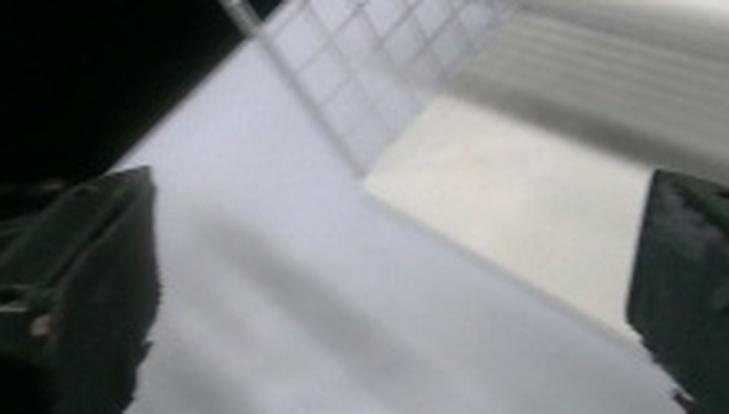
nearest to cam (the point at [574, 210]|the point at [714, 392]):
point at [714, 392]
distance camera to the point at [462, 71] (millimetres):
436
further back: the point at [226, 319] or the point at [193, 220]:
point at [193, 220]
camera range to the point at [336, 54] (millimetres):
531
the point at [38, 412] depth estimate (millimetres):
69
